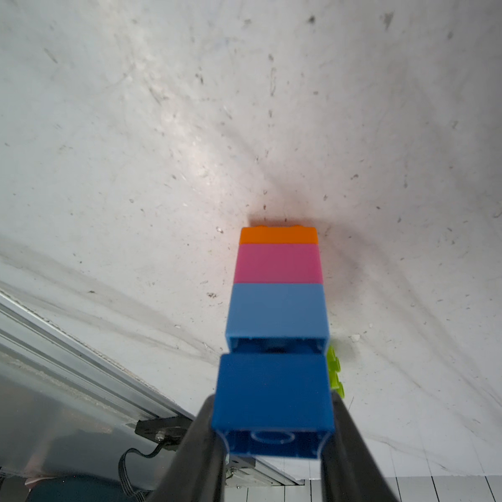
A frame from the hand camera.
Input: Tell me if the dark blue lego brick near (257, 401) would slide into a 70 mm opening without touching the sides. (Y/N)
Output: Y.
